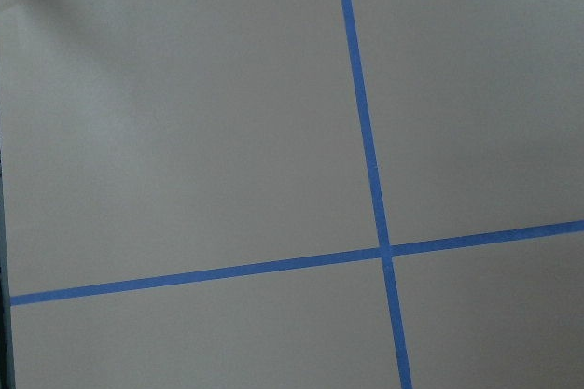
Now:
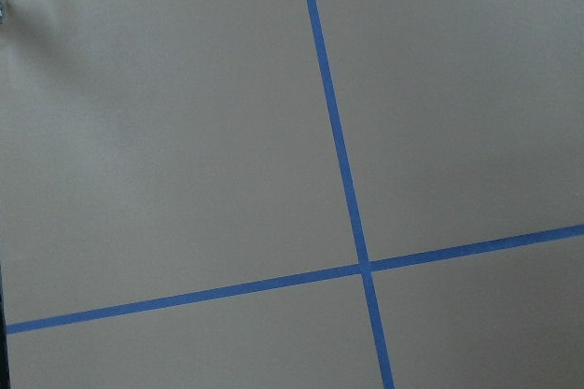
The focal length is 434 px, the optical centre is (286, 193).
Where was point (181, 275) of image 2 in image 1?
[193, 251]
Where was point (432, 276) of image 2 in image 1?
[456, 263]
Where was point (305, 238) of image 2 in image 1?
[324, 218]
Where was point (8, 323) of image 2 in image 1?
[12, 294]
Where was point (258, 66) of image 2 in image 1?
[282, 36]
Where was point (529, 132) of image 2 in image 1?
[565, 118]
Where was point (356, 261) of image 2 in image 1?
[377, 245]
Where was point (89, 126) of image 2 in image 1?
[100, 92]
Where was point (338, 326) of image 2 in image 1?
[355, 311]
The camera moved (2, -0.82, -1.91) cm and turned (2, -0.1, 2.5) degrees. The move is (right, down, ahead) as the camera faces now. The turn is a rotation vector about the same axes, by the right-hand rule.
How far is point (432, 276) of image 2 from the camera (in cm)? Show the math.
Match in image 1: (456, 263)
Lens distortion: small
Corrected for the turn = (456, 263) rotated by (-2, 0.1, -2.5) degrees = (461, 271)
Parallax in x = 461 - 432 = 29 px
Pixels from centre = 461 - 286 = 175 px
Depth = (focal length * move right - pixels from centre * move ahead) / parallax = (434 * 2 - 175 * (-1.91)) / 29 = (868 - (-334.25)) / 29 = 1202.25 / 29 = 41.5 cm
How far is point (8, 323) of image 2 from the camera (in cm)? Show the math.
Match in image 1: (12, 294)
Lens distortion: small
Corrected for the turn = (12, 294) rotated by (-2, 0.1, -2.5) degrees = (16, 322)
Parallax in x = 16 - 8 = 8 px, too small to triangulate
Depth by eye ~ 47.8 cm
